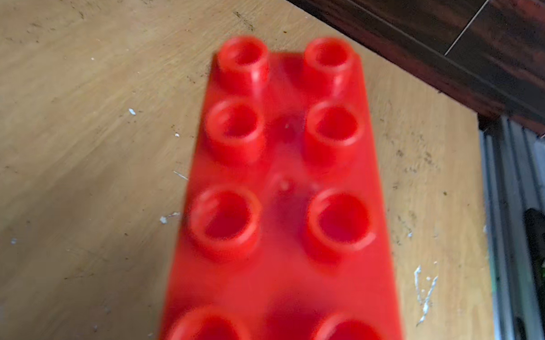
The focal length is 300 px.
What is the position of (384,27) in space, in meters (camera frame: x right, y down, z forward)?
(0.180, -0.211, 0.514)

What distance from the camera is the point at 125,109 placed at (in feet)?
0.936

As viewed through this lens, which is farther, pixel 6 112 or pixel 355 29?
pixel 355 29

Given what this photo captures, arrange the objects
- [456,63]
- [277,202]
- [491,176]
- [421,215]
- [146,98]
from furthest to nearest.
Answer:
[456,63]
[491,176]
[421,215]
[146,98]
[277,202]

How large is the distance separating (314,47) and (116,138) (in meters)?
0.233

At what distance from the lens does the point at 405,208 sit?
0.333 metres

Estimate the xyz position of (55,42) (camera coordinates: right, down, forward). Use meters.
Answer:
(-0.209, -0.113, 0.307)

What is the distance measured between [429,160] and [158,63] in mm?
348

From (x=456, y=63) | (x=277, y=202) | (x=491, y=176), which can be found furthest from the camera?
(x=456, y=63)

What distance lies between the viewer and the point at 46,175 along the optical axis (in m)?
0.224

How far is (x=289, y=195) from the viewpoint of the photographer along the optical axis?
0.060 meters

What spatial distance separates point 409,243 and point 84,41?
381 millimetres

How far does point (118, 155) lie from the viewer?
0.253 metres

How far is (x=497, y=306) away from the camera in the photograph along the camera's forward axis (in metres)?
0.303

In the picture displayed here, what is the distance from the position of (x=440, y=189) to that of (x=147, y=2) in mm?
422

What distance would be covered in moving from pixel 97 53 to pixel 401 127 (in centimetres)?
37.4

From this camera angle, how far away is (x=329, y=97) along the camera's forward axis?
0.248 ft

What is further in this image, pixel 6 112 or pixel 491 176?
pixel 491 176

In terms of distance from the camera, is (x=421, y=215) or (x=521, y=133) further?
(x=521, y=133)

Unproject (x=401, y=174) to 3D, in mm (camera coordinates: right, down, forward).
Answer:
(154, 6, 367)

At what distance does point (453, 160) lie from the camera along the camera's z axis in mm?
418

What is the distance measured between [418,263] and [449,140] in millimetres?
226

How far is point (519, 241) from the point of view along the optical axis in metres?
0.362
